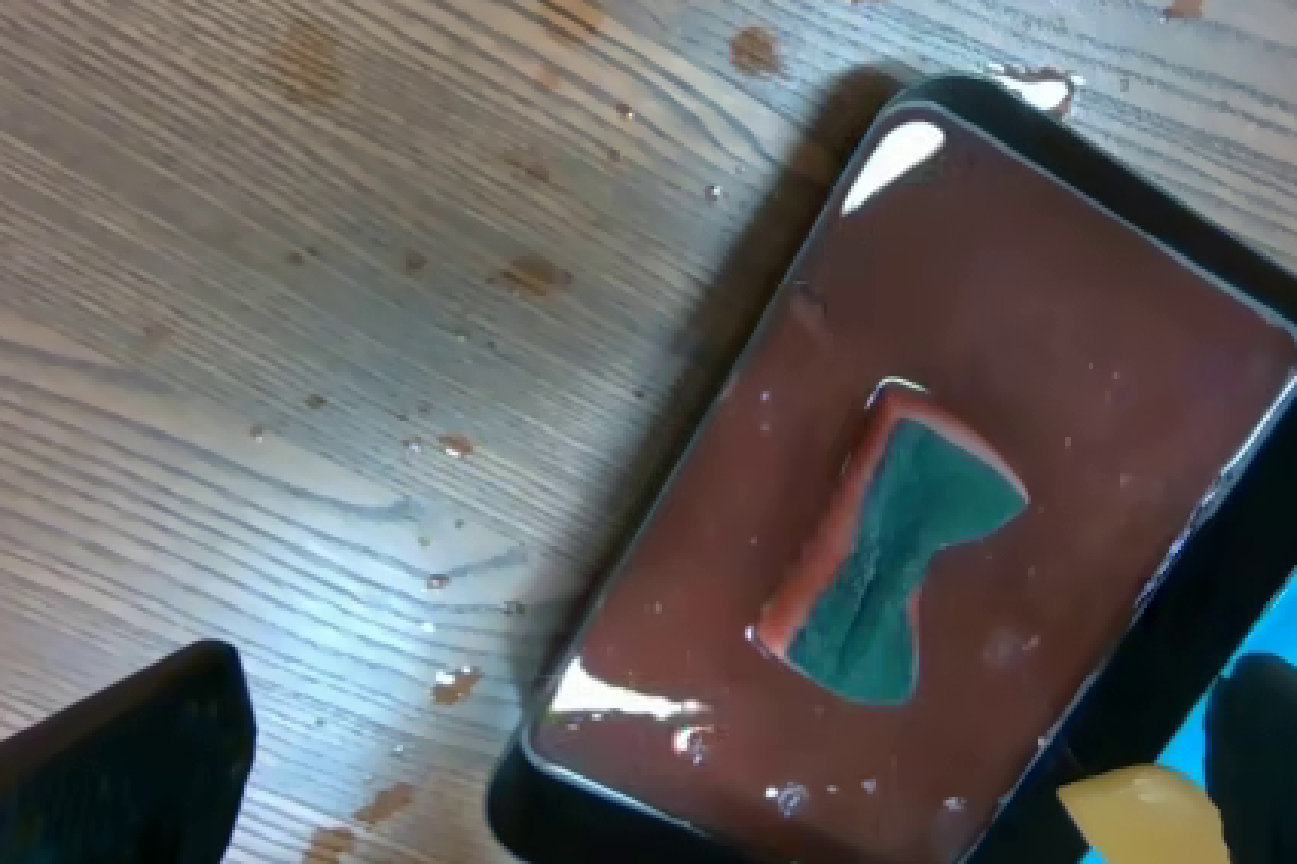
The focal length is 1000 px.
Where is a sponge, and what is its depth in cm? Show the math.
Pixel: (929, 496)
Edges: (812, 676), (964, 426)
Span in pixels = sqrt((964 - 812)**2 + (676 - 426)**2) = 293 px
True span ~ 9.8 cm
Depth = focal length * true span / span in pixels = 1000 * 9.8 / 293 = 33.4 cm
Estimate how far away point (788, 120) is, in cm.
29.6
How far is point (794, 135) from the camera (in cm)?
29.7
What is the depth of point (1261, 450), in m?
0.333
